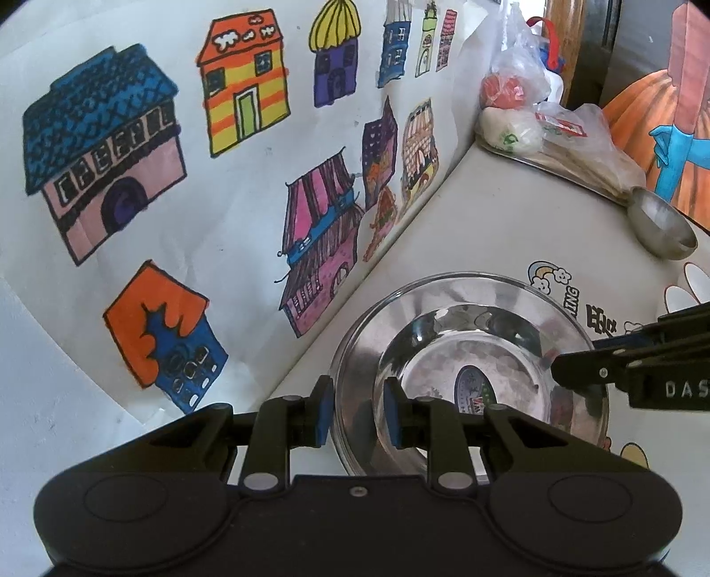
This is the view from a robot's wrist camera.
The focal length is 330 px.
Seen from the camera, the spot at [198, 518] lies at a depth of 0.046 m.
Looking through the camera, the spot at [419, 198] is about 0.303 m away.
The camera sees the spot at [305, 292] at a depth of 0.197 m.
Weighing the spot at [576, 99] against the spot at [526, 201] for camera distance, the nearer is the spot at [526, 201].
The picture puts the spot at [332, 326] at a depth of 0.241 m.
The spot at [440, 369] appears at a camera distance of 0.186 m.
